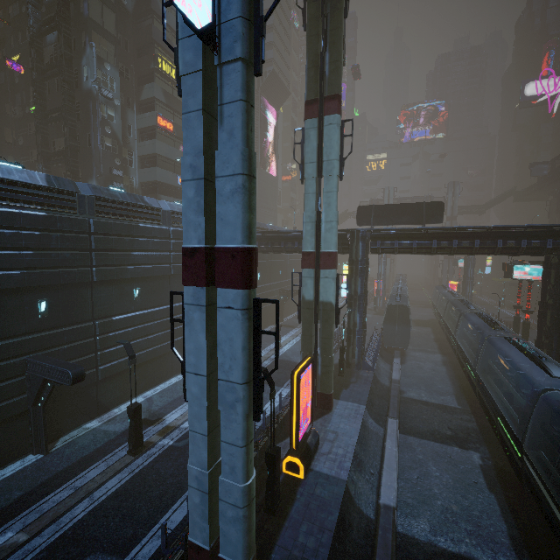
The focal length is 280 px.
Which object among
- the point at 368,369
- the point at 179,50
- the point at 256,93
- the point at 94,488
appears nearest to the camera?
the point at 179,50

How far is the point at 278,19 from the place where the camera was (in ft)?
180

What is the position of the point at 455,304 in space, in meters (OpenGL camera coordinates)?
(21.07, -2.99, -33.62)

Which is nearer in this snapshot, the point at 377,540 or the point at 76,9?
the point at 377,540

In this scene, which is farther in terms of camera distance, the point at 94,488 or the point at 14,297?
the point at 14,297

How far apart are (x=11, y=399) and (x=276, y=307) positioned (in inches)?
578

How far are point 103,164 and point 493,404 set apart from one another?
36786mm

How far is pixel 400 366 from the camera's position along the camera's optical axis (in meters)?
27.6

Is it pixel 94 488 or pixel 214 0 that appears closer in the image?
pixel 214 0

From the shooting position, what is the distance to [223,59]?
6.86 meters

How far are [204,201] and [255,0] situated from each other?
490 centimetres

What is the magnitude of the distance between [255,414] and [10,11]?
1932 inches

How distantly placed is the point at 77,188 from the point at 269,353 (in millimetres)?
20437

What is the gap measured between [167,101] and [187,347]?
35.1 metres

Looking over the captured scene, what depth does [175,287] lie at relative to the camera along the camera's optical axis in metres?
22.5

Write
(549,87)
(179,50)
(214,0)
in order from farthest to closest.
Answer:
(549,87), (179,50), (214,0)

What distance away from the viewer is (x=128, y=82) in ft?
103

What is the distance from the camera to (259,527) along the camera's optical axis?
33.9ft

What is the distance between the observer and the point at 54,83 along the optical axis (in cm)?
2830

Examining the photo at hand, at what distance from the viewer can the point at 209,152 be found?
7.62 metres

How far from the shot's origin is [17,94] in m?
31.2

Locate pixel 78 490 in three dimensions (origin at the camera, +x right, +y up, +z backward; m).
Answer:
(-8.51, -8.88, -11.81)

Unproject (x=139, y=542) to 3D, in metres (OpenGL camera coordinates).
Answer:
(-4.88, -9.13, -9.73)
